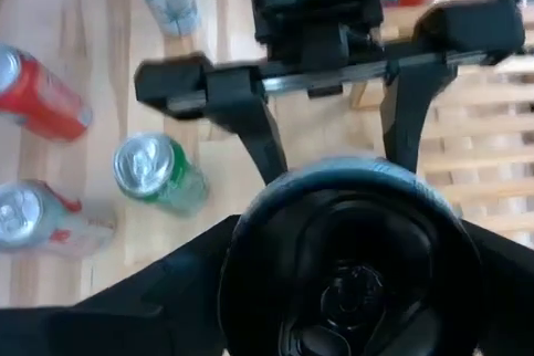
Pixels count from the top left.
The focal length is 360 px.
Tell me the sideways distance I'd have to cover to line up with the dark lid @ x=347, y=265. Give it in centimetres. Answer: left 0.4 centimetres
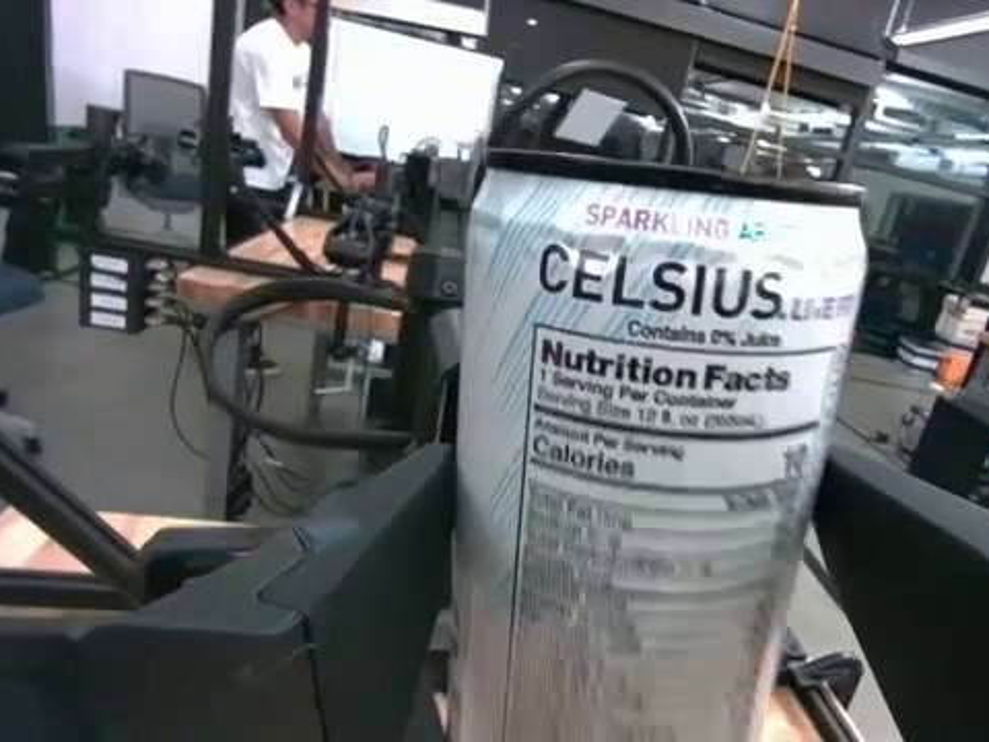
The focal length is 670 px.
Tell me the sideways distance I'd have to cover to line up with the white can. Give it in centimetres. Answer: left 0.4 centimetres
